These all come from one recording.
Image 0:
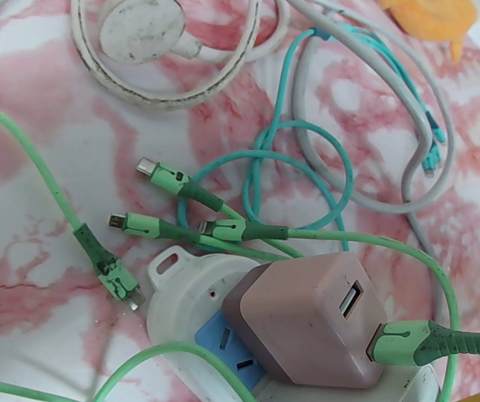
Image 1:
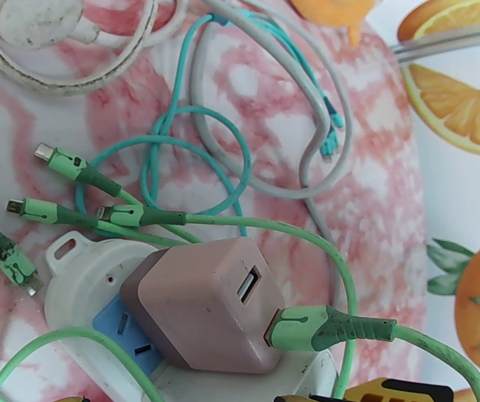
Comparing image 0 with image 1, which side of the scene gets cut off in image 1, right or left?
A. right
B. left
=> B.
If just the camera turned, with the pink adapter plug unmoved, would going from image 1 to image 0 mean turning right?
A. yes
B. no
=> B.
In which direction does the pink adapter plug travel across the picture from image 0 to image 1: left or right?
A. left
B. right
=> A.
